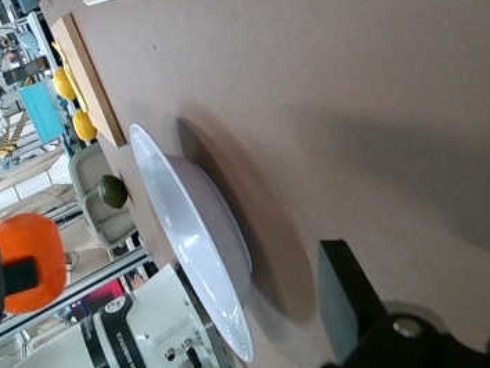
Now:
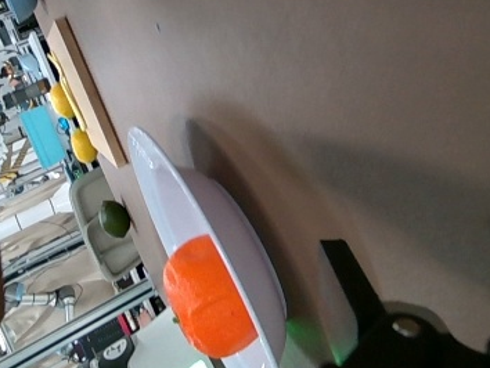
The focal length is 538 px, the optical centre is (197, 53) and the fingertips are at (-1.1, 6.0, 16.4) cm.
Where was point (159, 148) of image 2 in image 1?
[154, 141]
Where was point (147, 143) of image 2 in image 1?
[145, 136]
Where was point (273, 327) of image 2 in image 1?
[241, 282]
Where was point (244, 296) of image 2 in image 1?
[220, 261]
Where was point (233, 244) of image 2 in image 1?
[213, 220]
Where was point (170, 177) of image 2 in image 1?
[164, 166]
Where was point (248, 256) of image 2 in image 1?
[224, 229]
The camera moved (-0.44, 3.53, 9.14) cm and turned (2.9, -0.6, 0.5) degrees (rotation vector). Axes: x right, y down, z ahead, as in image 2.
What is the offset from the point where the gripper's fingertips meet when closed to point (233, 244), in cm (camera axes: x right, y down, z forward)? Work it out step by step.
In image 1: (213, 220)
Lens distortion: small, but there's too little parallax to triangulate reliably
Depth by eye ≈ 28.8 cm
Right of the camera = (x - centre x) × depth / focal length = (233 - 197) × 28.8 / 538 = 1.9 cm
Down from the camera = (y - centre y) × depth / focal length = (244 - 53) × 28.8 / 538 = 10.2 cm
Offset = (right, down, depth) - fingertips = (1.9, 10.2, 28.8) - (-1.1, 6.0, 16.4) = (3.0, 4.2, 12.4) cm
Between the fingers? no
